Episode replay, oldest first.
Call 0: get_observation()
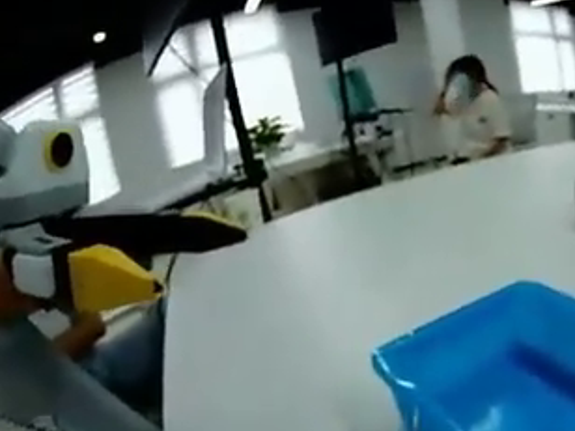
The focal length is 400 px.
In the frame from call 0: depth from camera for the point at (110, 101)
Around 397cm
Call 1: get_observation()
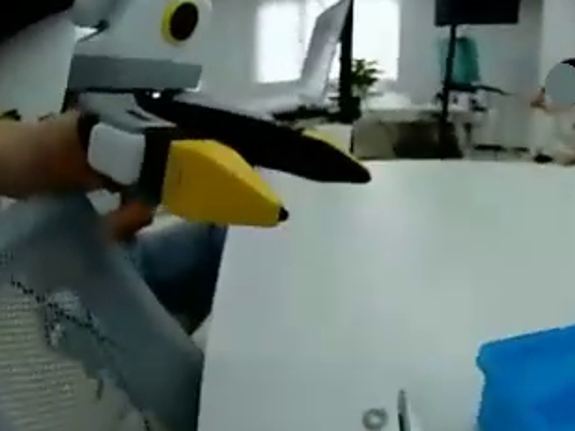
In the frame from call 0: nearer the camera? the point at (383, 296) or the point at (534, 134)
The point at (383, 296)
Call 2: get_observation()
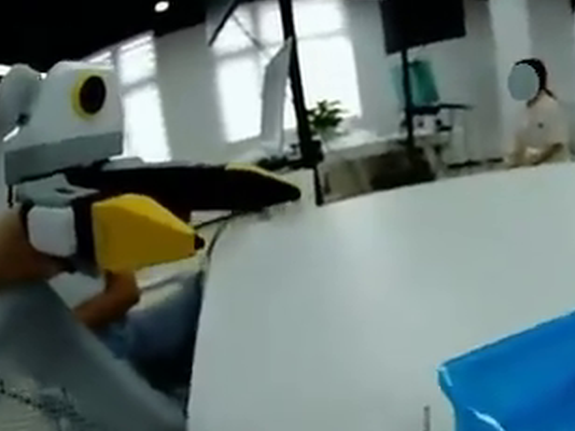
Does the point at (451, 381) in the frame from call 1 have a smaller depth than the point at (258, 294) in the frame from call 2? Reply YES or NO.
YES
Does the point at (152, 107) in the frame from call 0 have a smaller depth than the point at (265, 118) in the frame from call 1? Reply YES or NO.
NO
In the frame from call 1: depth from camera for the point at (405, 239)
Around 41cm
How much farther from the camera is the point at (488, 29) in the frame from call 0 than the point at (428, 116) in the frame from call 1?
147cm
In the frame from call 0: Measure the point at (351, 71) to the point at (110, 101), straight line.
Around 315cm
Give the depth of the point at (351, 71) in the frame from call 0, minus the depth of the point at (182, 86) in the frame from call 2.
-222cm
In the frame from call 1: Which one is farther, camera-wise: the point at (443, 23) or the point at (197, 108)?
The point at (443, 23)
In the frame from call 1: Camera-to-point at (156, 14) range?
Around 18cm
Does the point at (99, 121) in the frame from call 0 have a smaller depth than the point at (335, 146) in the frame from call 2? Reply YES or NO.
NO
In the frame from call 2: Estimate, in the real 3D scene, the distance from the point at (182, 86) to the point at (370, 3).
Around 224cm
